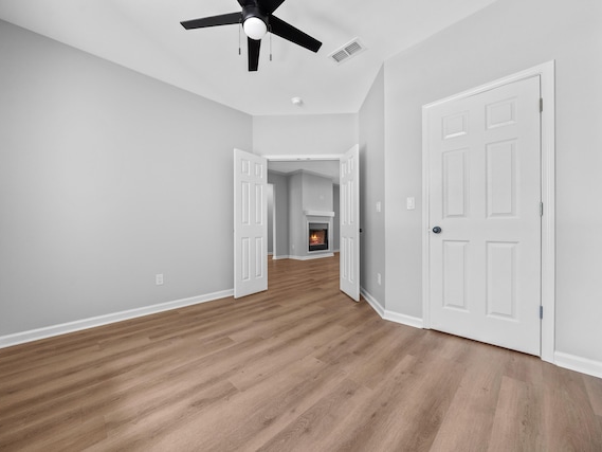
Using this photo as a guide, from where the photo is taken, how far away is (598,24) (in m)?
1.65

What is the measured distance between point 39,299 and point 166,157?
1814 mm

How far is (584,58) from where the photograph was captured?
1685 mm

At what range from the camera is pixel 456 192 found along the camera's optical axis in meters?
2.19

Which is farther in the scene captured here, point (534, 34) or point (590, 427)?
point (534, 34)

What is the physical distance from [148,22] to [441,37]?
101 inches

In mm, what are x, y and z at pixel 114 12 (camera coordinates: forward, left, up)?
(1926, 1533, 1750)

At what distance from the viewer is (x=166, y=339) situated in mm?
2077

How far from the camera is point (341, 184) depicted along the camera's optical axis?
3.82 metres

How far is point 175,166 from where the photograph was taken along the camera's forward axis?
9.60ft

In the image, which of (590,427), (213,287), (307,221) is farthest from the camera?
(307,221)

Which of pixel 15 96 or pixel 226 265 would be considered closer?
pixel 15 96

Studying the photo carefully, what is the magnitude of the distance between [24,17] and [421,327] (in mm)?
4350

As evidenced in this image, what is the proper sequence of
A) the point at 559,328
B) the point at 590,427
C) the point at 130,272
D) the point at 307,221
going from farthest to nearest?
1. the point at 307,221
2. the point at 130,272
3. the point at 559,328
4. the point at 590,427

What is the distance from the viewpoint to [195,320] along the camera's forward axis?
99.2 inches

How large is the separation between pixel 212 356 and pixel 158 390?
43 centimetres

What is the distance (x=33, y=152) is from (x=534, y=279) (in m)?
4.16

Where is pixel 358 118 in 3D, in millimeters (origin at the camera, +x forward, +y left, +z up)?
(3765, -847, 1635)

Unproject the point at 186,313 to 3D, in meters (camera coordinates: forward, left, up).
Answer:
(2.70, 1.30, -0.99)

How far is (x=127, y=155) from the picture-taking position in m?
2.55

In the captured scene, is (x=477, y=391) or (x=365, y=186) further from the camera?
(x=365, y=186)

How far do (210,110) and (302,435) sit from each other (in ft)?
11.7

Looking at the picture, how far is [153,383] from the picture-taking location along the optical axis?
1468 millimetres
